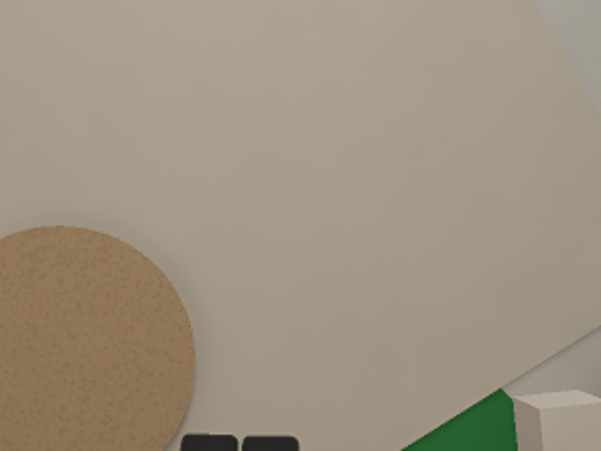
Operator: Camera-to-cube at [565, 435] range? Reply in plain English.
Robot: The cube at [565, 435] sits 31.5 centimetres from the camera.
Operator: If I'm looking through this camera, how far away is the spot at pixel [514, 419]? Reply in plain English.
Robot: Seen from the camera, the spot at pixel [514, 419] lies at a depth of 34.0 centimetres.
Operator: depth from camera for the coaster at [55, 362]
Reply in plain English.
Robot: The camera is separated from the coaster at [55, 362] by 31.4 centimetres.
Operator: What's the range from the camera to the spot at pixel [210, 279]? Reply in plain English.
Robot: The distance from the camera to the spot at pixel [210, 279] is 32.6 centimetres.
